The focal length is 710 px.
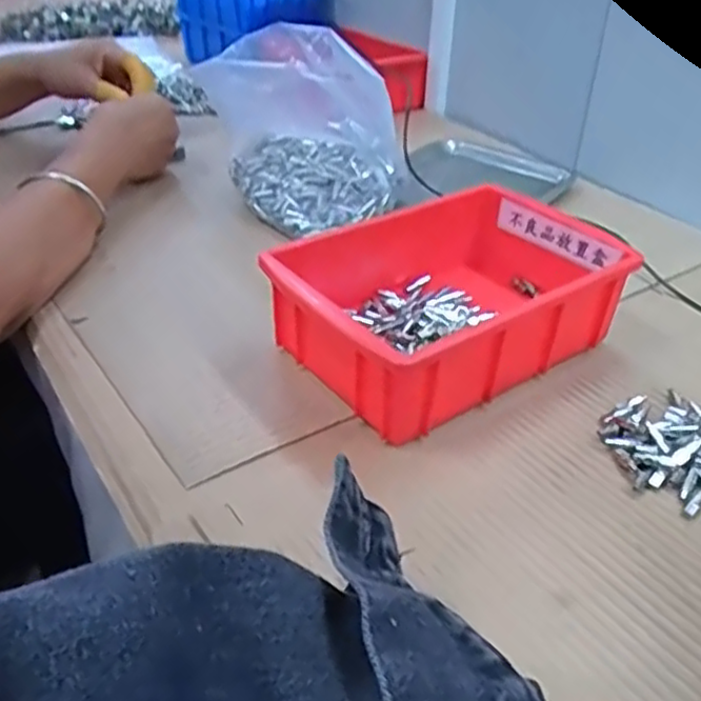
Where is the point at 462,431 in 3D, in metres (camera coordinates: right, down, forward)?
(0.062, 0.045, 0.396)

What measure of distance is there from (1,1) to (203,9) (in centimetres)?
72.5

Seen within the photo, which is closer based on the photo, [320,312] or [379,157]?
[320,312]

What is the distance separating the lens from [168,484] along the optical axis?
1.177 feet

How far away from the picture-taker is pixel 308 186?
1.863 ft

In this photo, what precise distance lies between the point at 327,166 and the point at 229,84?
0.337ft

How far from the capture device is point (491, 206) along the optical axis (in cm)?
50.7

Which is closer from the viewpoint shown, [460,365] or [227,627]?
[227,627]

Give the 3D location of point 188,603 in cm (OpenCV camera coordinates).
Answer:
(-4.6, 7.2, 20.2)

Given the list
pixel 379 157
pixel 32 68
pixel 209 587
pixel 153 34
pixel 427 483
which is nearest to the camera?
pixel 209 587

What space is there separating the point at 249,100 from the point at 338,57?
8.2cm

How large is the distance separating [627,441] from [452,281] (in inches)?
7.19

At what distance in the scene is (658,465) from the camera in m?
0.37

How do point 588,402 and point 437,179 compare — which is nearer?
point 588,402

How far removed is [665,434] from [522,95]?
568 millimetres

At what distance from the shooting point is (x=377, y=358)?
354mm

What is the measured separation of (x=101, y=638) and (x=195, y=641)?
0.088 feet

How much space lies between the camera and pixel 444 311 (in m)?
0.46

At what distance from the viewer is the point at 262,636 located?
0.20m

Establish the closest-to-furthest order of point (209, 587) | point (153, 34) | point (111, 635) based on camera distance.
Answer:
1. point (111, 635)
2. point (209, 587)
3. point (153, 34)

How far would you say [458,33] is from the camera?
2.544 feet

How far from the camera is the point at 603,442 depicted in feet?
1.25

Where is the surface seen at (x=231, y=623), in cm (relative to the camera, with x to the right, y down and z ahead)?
(-3.4, 7.7, 20.2)
